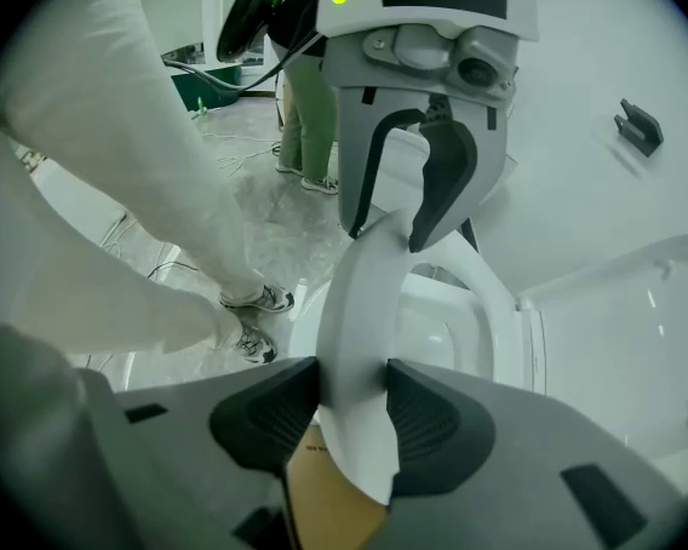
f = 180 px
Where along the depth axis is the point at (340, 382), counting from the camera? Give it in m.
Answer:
0.094
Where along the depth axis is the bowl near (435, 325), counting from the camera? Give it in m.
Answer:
0.429
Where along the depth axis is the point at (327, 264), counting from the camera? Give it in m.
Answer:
0.817
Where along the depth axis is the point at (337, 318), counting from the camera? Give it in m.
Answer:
0.105
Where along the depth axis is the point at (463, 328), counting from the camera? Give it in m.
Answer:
0.375
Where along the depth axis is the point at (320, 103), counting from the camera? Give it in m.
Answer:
0.589
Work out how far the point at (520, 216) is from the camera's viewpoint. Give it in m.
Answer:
0.642
